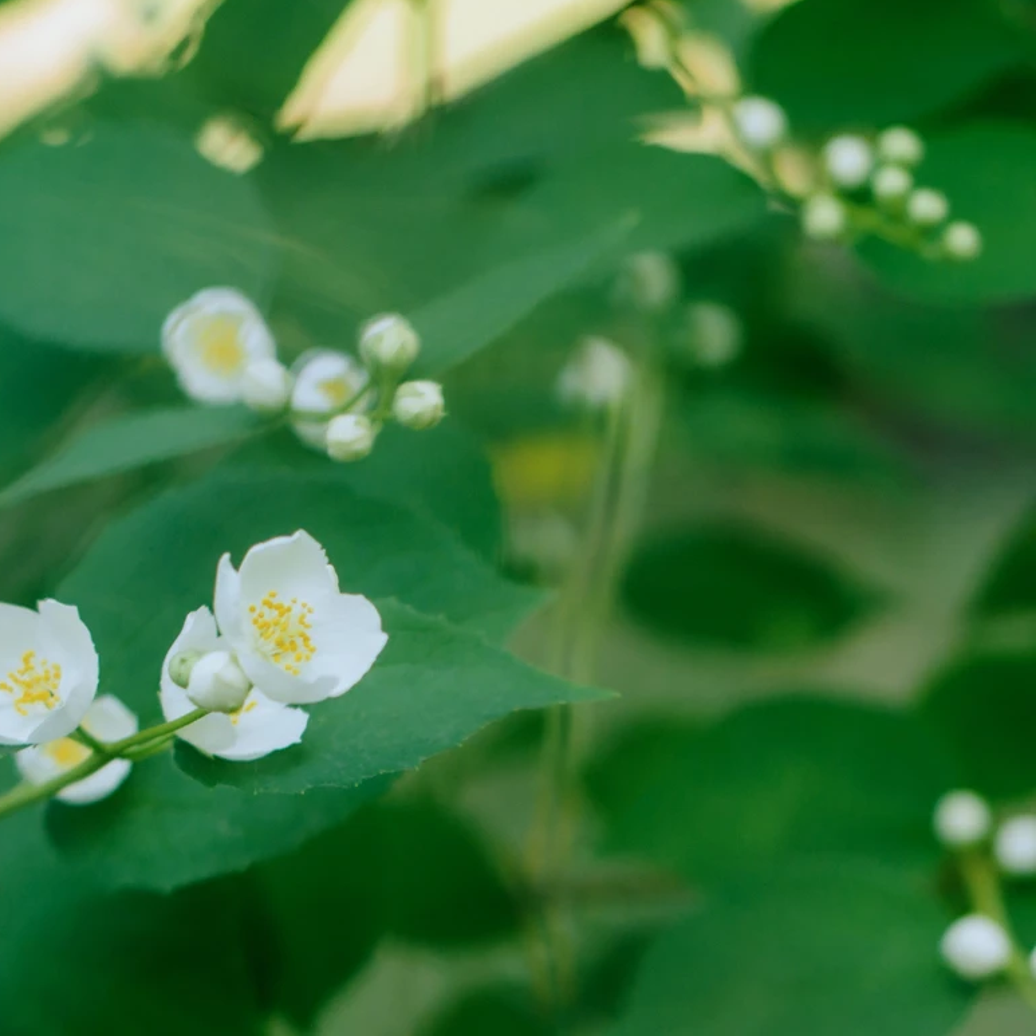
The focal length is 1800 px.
Measured in 3D, the distance from the flower center @ [284, 630] to the green leaf @ [397, 709] is 2.3 cm.
The longest measurement of the white flower @ [295, 621] is around 3.0 cm.
At full length, the flower center @ [284, 630] measures close to 1.4 cm.
